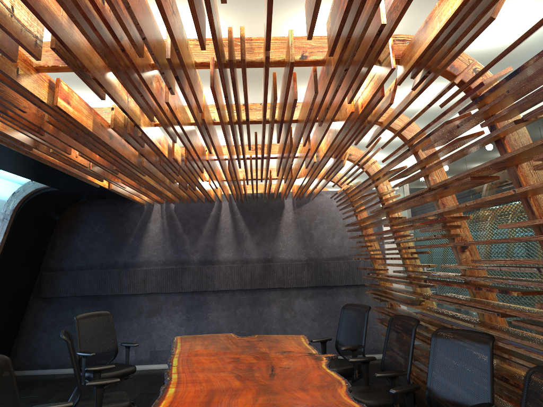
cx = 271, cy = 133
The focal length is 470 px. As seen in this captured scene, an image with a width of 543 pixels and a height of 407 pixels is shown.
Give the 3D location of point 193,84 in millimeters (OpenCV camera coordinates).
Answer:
(-499, -317, 2987)

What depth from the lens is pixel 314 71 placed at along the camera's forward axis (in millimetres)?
3200

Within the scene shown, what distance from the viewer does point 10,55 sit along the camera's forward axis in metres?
2.46

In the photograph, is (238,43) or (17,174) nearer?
(238,43)

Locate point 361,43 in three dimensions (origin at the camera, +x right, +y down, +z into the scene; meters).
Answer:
(0.52, -0.52, 2.67)

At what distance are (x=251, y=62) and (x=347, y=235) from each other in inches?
260

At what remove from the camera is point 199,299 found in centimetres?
862

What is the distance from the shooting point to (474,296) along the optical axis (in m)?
4.05

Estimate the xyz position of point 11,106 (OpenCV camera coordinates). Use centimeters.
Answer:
(-183, -19, 327)

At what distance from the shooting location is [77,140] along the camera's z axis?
4116 millimetres

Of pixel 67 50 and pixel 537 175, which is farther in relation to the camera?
pixel 537 175

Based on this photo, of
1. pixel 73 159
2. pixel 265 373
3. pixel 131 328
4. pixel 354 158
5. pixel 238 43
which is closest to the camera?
pixel 238 43

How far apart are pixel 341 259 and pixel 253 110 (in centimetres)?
540

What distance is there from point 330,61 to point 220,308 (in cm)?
690

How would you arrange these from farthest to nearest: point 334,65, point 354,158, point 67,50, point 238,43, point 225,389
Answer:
point 354,158 → point 225,389 → point 238,43 → point 334,65 → point 67,50

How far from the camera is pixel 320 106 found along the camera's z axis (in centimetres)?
348

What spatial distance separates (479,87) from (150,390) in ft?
21.6

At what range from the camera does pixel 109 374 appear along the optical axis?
18.3 ft

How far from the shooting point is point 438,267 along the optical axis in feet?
23.1

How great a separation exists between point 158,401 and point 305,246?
560 centimetres

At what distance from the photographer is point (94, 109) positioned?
3.95 m

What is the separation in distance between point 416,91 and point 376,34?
107cm

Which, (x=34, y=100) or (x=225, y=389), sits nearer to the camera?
(x=34, y=100)
